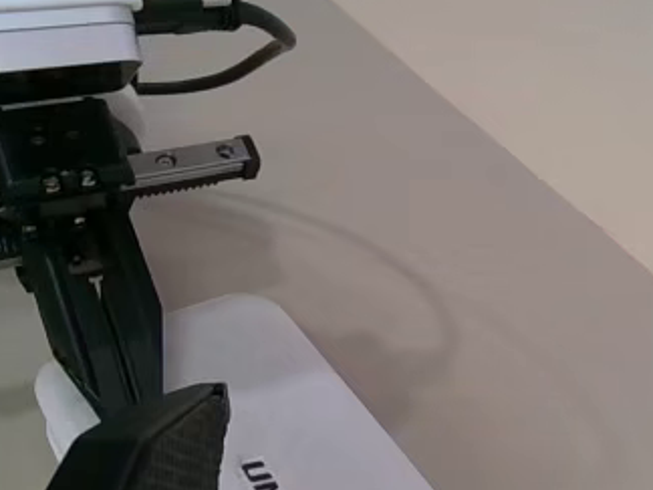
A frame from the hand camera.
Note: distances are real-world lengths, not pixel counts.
Q1. The spot at pixel x=442, y=313 is how far from the spot at pixel x=271, y=468?
A1. roughly 10.8cm

Q2. The spot at pixel x=442, y=313 or the spot at pixel x=357, y=61: which one is farther away from the camera?
A2. The spot at pixel x=357, y=61 sits farther back.

Q3. Distance, the spot at pixel x=357, y=61 to the spot at pixel x=33, y=404?
A3. Best guess: 34.3cm.

